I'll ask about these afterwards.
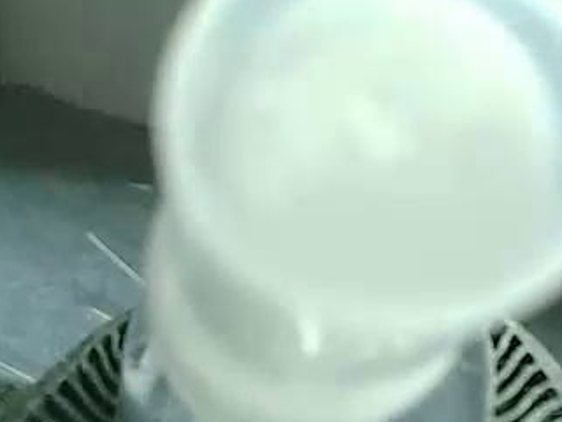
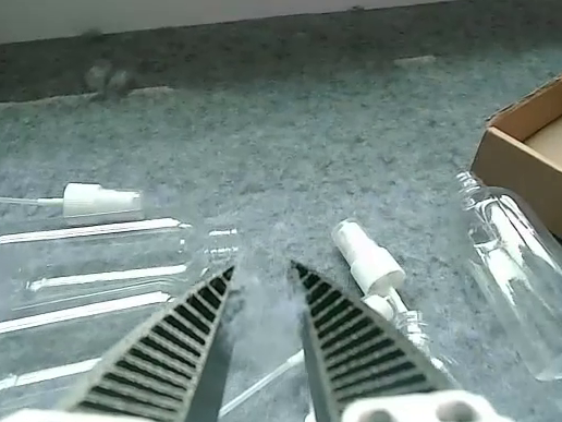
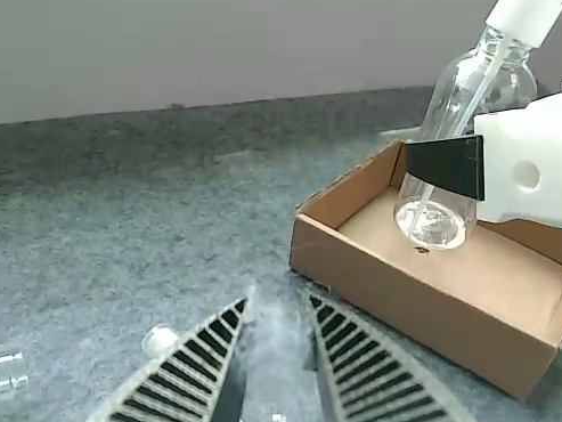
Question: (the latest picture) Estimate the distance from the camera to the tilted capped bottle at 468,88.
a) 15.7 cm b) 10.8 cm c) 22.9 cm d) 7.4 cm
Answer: c

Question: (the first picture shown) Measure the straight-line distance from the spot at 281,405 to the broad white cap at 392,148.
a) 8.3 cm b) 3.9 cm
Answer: b

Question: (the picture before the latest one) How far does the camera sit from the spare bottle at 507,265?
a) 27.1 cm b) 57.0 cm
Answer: a

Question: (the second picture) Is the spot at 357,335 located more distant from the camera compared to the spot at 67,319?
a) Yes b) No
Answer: b

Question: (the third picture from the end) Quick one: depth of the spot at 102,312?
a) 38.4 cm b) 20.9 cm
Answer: a

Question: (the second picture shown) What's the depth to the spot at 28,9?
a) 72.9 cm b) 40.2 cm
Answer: b

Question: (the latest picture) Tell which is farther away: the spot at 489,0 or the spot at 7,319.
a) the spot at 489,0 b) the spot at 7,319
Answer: a

